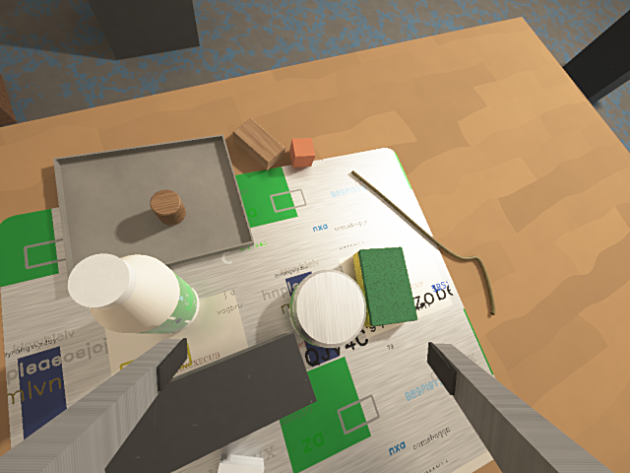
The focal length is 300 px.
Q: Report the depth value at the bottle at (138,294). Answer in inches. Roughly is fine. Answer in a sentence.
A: The distance between the lens and the bottle at (138,294) is 7 inches.
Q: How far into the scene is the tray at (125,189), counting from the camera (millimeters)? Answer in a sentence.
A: From where the picture was taken, the tray at (125,189) is about 348 millimeters away.
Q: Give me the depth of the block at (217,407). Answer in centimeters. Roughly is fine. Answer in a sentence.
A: The block at (217,407) lies at roughly 24 centimeters from the camera.
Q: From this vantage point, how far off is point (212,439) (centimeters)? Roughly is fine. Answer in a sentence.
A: The camera sees point (212,439) at a depth of 23 centimeters.
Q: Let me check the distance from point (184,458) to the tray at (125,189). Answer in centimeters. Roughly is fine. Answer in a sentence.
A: A string stretched from point (184,458) to the tray at (125,189) would measure 28 centimeters.
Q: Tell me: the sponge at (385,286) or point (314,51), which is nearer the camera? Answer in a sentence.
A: When the sponge at (385,286) and point (314,51) are compared by distance to the camera, the closer is the sponge at (385,286).
